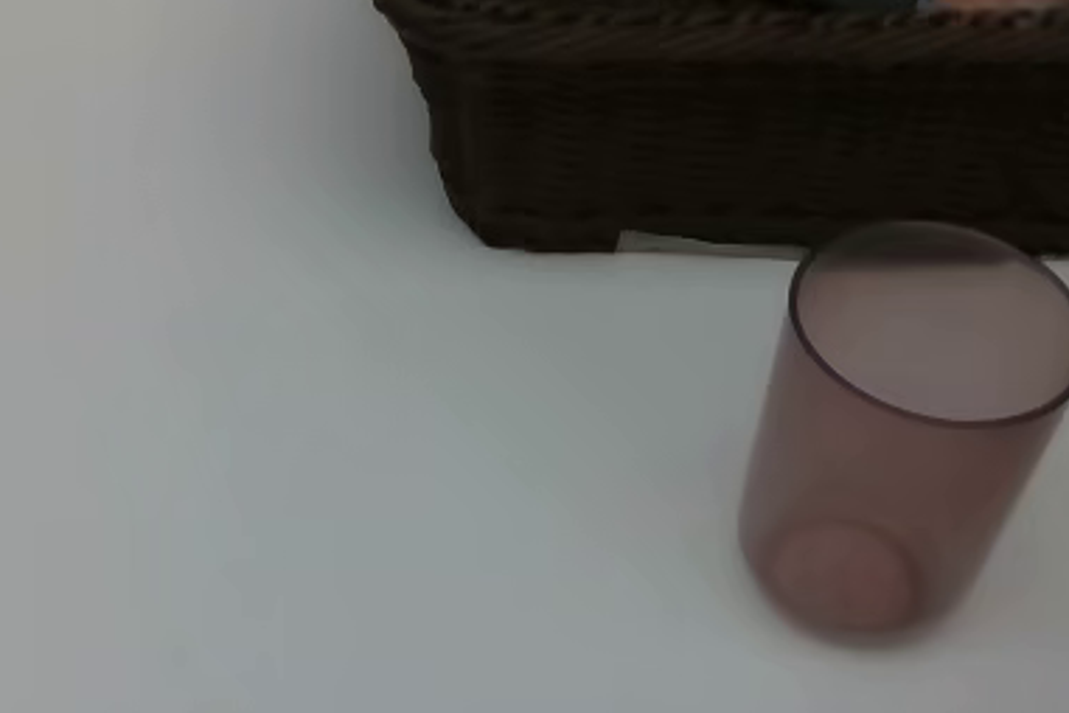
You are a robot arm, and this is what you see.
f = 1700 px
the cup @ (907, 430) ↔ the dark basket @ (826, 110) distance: 141 mm.
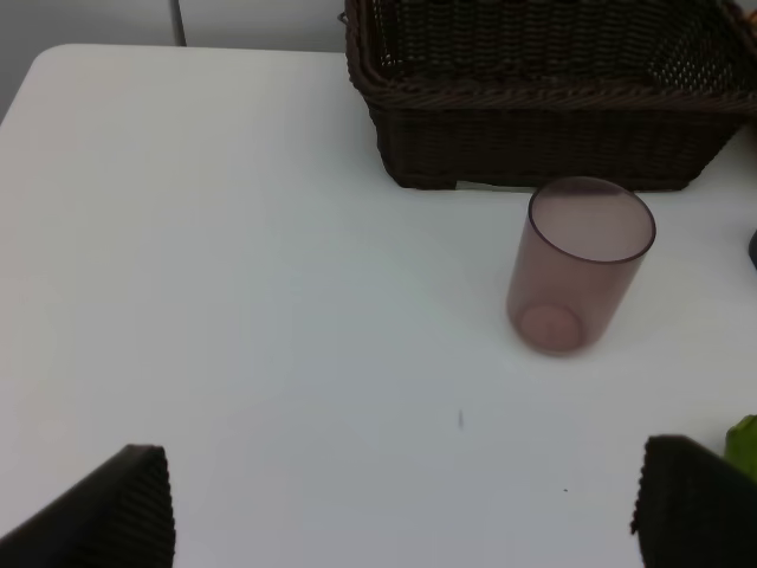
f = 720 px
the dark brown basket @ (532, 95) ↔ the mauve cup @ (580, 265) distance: 137 mm.
